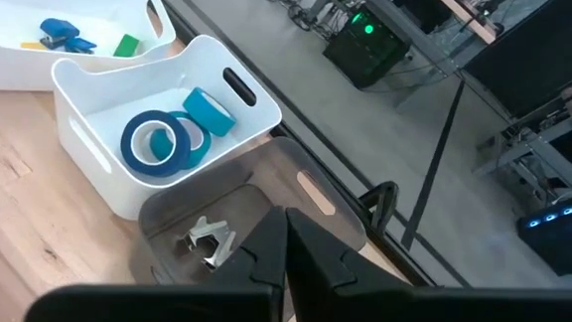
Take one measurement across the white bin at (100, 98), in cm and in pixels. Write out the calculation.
Physical size ~ 20.6 cm
Opposite edges: (71, 157), (229, 52)
Size in pixels = sqrt((229 - 71)**2 + (157 - 52)**2) = 190 px
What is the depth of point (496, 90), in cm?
364.9
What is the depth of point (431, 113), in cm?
323.5
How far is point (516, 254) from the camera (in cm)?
249.2
